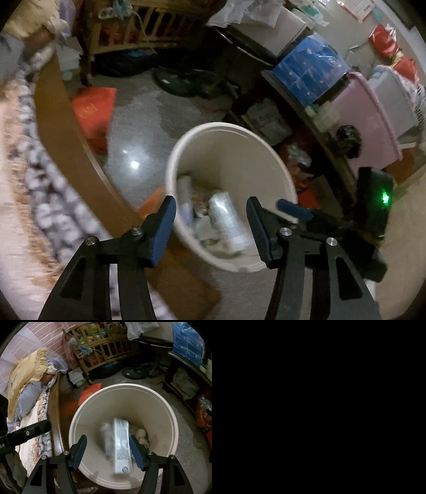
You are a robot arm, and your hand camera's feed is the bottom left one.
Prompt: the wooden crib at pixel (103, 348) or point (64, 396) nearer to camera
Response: point (64, 396)

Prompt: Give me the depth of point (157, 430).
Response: 8.9 inches

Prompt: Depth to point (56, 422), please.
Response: 9.5 inches

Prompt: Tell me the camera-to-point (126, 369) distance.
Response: 38.2 inches

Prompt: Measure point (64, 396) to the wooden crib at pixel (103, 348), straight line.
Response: 30.1 inches

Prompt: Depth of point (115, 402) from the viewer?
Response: 10.9 inches

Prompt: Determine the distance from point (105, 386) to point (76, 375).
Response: 17.6 inches

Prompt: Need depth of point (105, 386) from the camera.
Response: 37.2 inches

